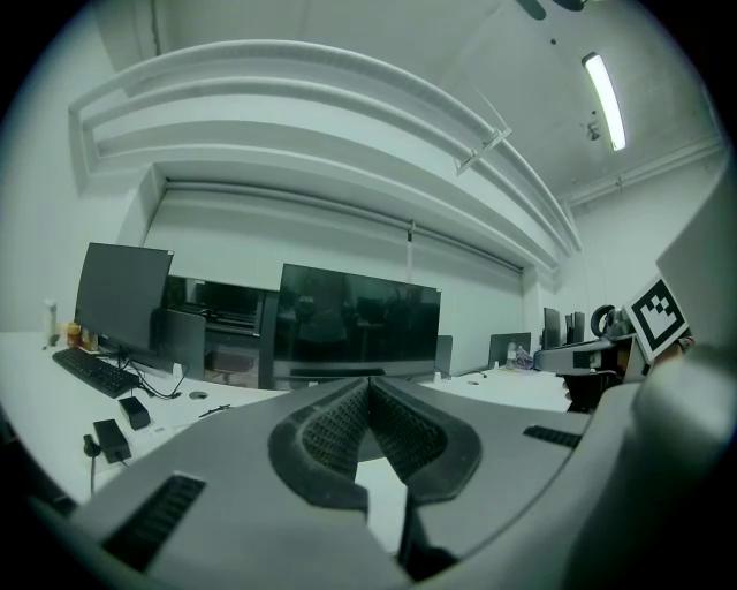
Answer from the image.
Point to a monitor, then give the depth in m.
[357, 327], 0.59 meters

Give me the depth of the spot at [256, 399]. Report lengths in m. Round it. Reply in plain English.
About 0.49 meters.

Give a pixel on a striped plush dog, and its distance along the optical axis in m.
I'd need a view that shows the striped plush dog, and this one doesn't.

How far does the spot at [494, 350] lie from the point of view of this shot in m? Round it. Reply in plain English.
Roughly 1.07 meters.

